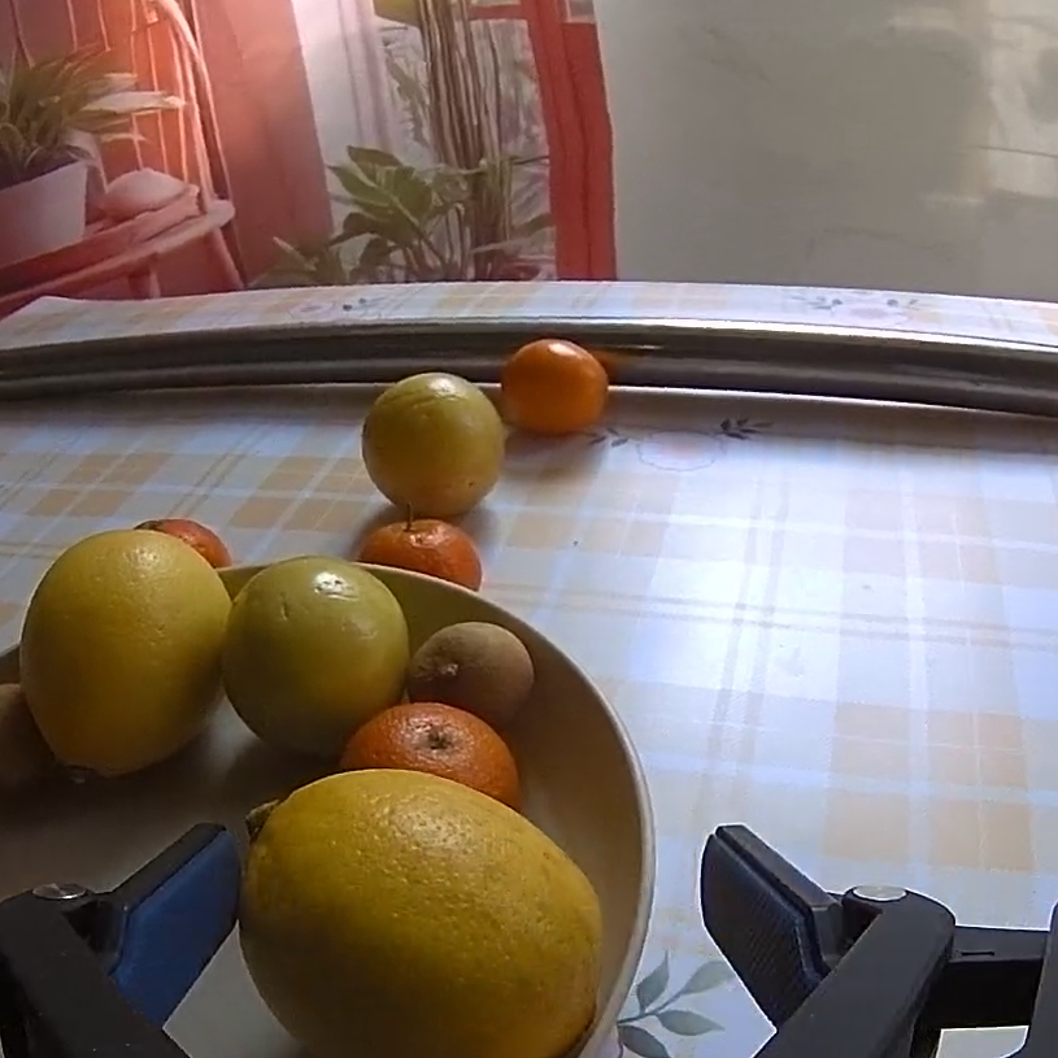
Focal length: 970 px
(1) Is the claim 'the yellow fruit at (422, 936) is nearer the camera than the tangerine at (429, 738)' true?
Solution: yes
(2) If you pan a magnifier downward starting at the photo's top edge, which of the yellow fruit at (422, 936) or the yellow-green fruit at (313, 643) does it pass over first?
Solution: the yellow-green fruit
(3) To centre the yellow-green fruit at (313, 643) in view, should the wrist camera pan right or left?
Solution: left
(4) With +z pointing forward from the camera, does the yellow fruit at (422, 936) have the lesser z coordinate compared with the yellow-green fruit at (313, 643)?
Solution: yes
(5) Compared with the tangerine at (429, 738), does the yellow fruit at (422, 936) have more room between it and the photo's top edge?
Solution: yes
